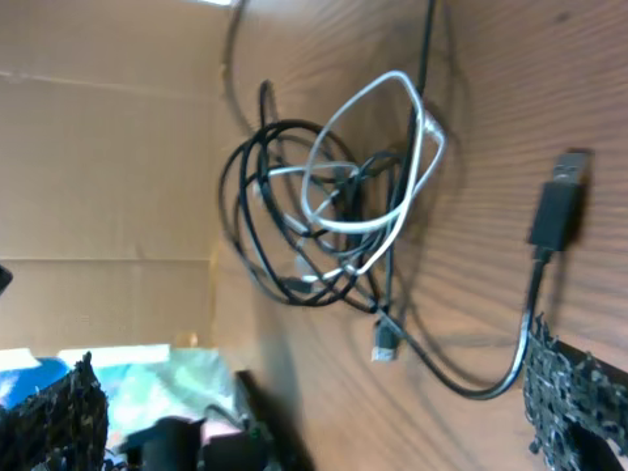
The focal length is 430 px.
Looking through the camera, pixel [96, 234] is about 36.0 inches away.
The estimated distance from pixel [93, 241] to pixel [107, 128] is 9.8 inches.
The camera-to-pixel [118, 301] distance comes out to 37.1 inches.
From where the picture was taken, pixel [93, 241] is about 35.9 inches away.
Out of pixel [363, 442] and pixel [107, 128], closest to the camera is pixel [363, 442].
